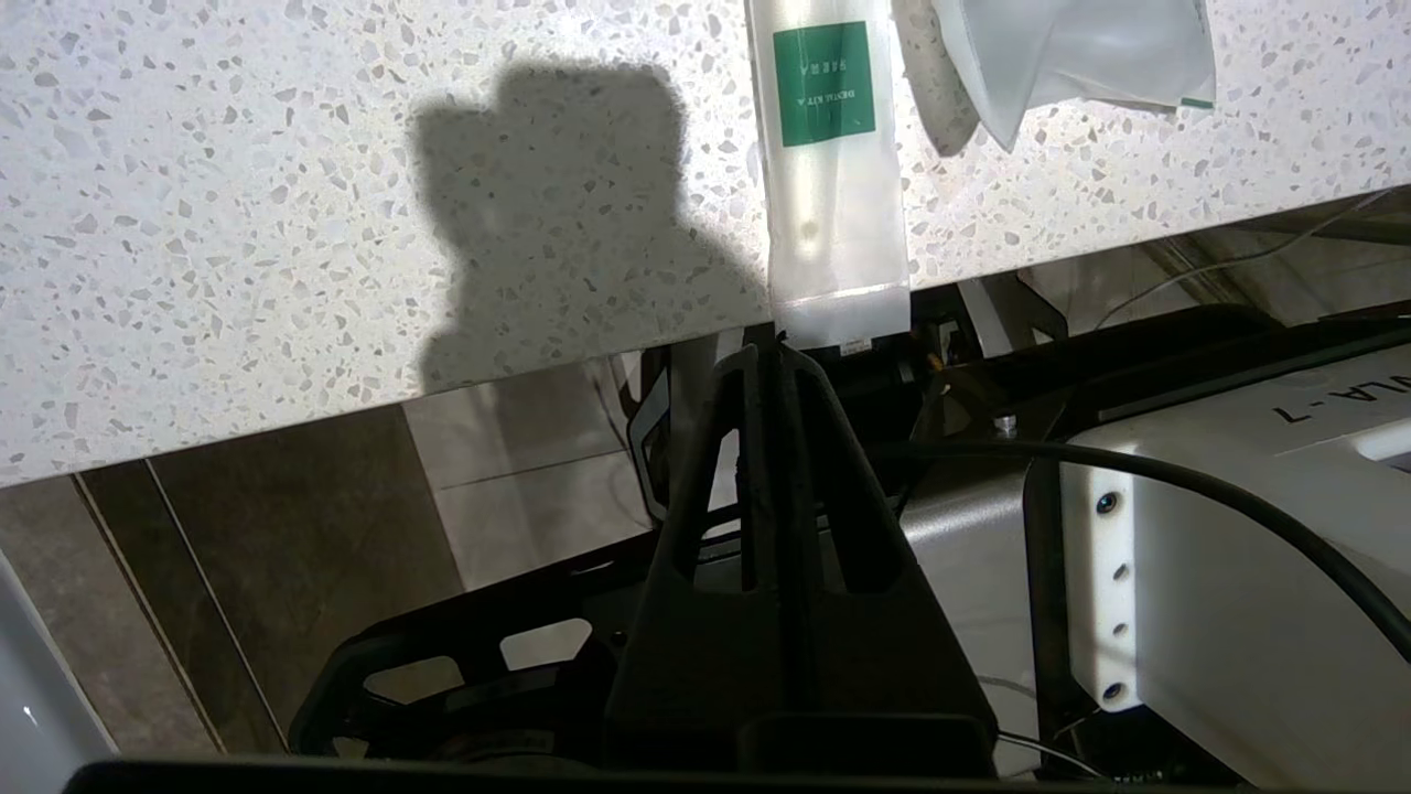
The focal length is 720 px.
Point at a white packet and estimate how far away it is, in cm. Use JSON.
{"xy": [820, 42], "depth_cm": 18.5}
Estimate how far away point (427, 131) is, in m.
0.189
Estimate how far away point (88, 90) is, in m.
0.176
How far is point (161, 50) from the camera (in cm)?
17.5
